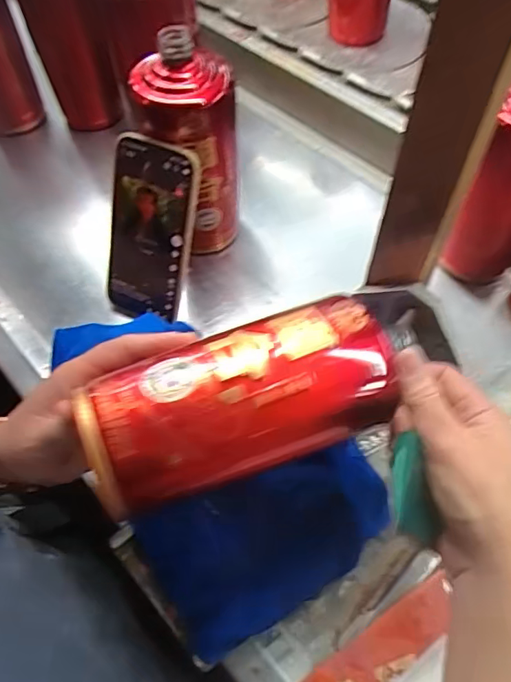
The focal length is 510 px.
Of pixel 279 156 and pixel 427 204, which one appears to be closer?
pixel 427 204

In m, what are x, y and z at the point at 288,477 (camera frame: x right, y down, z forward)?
(0.023, 0.098, 0.365)

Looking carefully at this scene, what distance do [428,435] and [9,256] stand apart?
1.433 ft

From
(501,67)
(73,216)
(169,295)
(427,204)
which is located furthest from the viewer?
(73,216)

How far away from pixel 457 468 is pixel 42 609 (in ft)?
0.752

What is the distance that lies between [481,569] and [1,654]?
9.02 inches

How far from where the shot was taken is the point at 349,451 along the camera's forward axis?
38.3cm

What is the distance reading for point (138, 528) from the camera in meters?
0.347

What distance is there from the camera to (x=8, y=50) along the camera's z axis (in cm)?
53.5

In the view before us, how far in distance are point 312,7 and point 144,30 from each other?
26.5 cm

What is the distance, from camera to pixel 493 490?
0.242 meters

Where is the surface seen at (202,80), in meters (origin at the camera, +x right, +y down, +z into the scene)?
(-0.039, -0.190, 0.371)

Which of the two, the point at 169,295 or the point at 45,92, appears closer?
the point at 169,295

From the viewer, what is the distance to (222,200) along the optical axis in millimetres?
458

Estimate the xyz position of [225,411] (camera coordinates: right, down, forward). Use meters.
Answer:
(-0.015, 0.035, 0.253)

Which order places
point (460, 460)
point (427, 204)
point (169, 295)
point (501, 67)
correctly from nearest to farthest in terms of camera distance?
point (501, 67), point (460, 460), point (427, 204), point (169, 295)

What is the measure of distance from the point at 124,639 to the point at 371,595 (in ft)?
0.547

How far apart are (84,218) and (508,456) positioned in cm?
46.7

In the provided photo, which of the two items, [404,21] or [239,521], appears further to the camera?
[404,21]

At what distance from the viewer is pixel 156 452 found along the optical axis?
0.244 metres

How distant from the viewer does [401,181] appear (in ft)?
0.969

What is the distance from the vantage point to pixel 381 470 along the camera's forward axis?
0.398 m

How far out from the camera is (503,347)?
463 millimetres
